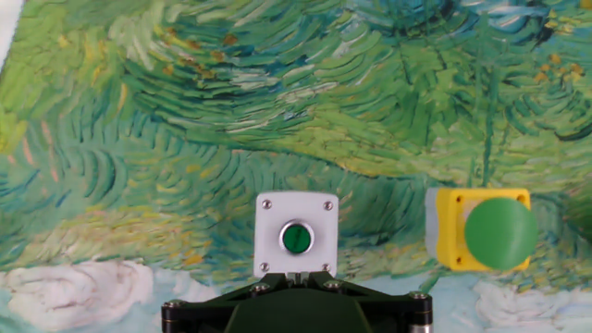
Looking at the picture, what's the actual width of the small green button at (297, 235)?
0.8 inches
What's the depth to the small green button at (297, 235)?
12.7 inches
